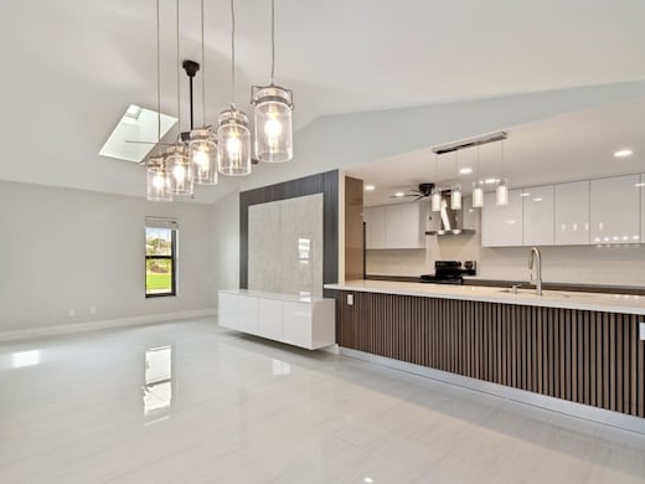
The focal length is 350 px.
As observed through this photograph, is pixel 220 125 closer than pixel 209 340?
Yes

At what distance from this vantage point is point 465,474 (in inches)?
84.0

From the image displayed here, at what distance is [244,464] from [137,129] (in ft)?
17.1

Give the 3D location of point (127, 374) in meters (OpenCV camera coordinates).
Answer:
(-2.28, 1.54, 3.87)

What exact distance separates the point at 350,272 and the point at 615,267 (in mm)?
3766

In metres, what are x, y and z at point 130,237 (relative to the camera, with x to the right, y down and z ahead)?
(-3.89, -0.09, 6.78)

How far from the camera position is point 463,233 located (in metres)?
6.47

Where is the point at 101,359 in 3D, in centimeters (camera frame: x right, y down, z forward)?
(-295, 156, 442)

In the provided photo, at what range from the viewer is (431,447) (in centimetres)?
244

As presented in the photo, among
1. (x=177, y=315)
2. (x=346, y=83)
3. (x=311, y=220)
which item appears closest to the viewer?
(x=346, y=83)

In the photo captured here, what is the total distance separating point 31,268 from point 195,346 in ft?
10.6

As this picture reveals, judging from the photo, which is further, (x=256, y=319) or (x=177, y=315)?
(x=177, y=315)

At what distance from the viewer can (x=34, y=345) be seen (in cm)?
503

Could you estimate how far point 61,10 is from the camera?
2.88 metres

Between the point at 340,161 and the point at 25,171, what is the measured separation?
5046 millimetres

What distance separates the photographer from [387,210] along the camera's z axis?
7201 millimetres

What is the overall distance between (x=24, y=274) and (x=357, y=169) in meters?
5.72

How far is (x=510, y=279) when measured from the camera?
5941mm

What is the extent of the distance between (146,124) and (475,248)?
19.6 feet

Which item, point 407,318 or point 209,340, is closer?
point 407,318

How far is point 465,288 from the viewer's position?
409 centimetres

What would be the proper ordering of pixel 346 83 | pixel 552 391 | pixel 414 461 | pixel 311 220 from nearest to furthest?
1. pixel 414 461
2. pixel 552 391
3. pixel 346 83
4. pixel 311 220

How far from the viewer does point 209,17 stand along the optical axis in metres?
2.83
